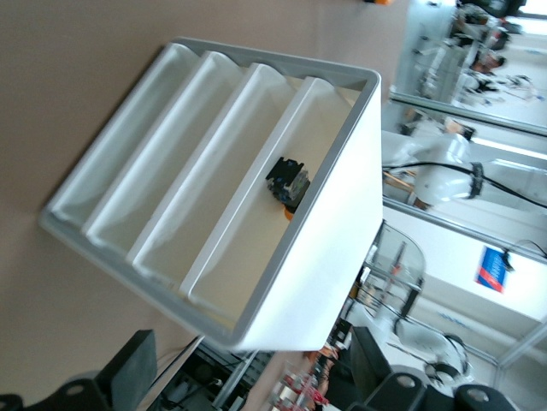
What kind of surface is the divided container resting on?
It is resting on a plain brownish-tan surface.
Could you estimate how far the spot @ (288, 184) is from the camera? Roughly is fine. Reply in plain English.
331 millimetres, roughly.
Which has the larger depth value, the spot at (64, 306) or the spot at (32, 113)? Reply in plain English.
The spot at (64, 306) is more distant.
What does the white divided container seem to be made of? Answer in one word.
Plastic
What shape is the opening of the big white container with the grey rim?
It is rectangular.
